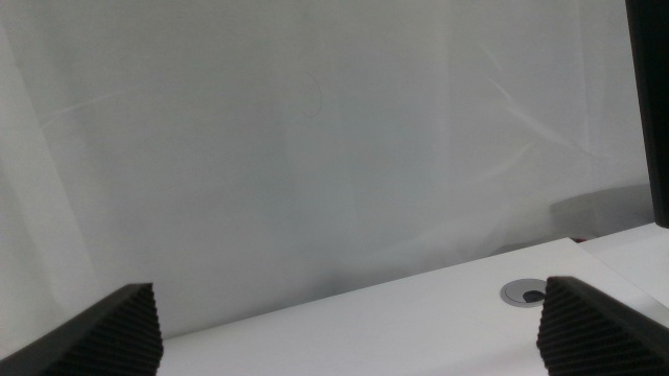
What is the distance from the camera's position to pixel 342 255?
630 millimetres

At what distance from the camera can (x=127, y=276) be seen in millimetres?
588

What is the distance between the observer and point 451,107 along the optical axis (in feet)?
1.979

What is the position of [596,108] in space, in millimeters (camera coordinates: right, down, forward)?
(364, -112, 643)

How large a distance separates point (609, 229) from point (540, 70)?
0.867ft

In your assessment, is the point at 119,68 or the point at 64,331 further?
the point at 119,68

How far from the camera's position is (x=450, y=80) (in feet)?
1.947

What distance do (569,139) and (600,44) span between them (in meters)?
0.127

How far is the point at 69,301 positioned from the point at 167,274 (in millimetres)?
121

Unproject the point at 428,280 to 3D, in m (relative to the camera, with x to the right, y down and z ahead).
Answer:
(0.128, 0.114, 0.602)

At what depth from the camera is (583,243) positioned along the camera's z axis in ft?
2.064

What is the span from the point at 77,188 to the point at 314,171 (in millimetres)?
277

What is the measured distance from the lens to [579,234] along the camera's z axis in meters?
0.687

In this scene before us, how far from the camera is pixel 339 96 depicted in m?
0.571

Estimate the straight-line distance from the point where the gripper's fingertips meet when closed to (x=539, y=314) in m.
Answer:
0.426

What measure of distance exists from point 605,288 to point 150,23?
22.13 inches

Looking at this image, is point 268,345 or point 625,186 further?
point 625,186

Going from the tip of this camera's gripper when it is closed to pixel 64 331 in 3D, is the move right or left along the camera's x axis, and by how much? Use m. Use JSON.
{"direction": "left", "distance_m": 0.058}

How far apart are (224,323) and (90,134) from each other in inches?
11.31

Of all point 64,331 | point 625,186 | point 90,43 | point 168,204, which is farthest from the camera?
point 625,186

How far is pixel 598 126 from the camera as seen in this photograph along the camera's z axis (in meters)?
0.651

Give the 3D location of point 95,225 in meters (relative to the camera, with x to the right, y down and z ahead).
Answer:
(-0.276, 0.041, 0.566)

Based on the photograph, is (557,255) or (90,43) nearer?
(90,43)

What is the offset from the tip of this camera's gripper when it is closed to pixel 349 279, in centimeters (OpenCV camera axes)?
(2.3, 8.9, 52.3)

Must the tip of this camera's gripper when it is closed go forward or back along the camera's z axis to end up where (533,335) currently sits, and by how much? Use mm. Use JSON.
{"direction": "forward", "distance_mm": 333}

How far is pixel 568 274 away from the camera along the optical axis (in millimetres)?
540

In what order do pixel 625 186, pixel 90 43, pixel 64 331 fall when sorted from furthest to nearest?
pixel 625 186, pixel 90 43, pixel 64 331
